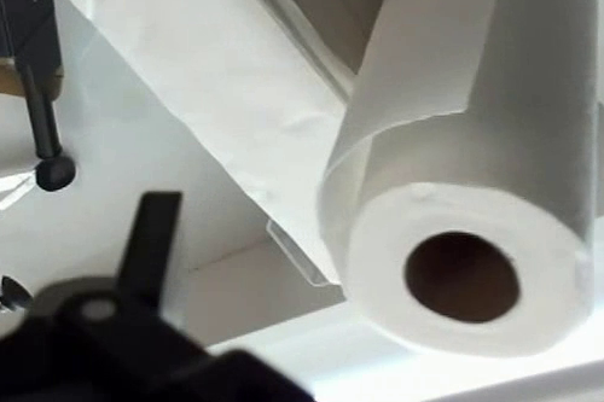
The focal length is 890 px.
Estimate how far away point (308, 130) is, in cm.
40.5
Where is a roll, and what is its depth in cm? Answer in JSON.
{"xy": [458, 182], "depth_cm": 27.6}
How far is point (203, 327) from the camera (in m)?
0.727
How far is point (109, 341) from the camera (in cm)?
10.8
